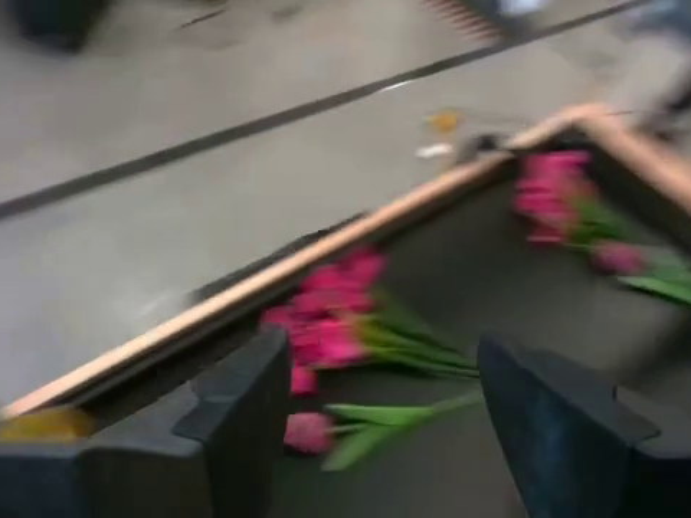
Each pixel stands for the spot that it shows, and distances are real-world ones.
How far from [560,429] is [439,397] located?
43.4cm

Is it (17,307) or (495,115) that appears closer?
(17,307)

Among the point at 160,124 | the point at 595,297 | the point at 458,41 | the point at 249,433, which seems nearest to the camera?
the point at 249,433

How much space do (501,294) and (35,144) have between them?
5.554 ft

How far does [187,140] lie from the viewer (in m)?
1.75

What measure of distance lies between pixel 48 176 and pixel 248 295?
1403mm

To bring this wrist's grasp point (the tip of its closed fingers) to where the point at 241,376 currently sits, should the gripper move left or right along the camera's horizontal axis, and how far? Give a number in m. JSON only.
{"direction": "left", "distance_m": 0.027}

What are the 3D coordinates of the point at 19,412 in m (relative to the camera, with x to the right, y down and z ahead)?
(-0.281, 0.132, 0.396)

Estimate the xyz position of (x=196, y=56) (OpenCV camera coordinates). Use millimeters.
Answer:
(-655, -889, 2047)

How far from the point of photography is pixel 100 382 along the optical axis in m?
0.42

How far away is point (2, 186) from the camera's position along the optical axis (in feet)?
4.88

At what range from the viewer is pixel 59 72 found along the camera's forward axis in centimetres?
183.1

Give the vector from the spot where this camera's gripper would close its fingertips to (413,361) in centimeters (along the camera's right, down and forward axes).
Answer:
(6.3, 8.9, 38.6)

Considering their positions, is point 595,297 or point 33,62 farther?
point 33,62

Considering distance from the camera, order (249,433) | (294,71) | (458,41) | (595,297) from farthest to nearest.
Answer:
(458,41) → (294,71) → (595,297) → (249,433)

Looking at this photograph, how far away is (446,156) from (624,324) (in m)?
1.47

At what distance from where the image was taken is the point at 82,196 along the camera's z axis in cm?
152.5

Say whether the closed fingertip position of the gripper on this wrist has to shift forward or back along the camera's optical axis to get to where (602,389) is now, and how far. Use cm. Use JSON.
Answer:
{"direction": "back", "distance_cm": 3.6}

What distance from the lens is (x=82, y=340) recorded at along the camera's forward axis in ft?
4.12

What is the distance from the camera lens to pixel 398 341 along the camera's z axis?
0.50m

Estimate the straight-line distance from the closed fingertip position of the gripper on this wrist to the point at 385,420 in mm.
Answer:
376

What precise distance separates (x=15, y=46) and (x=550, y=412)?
2.41 meters

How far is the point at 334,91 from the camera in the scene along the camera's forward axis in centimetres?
208.3

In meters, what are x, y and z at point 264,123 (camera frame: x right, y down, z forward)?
(-0.328, -0.549, 1.886)

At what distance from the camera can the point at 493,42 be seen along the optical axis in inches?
101.18

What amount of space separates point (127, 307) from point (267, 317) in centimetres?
99.5

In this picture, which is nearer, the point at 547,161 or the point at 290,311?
the point at 290,311
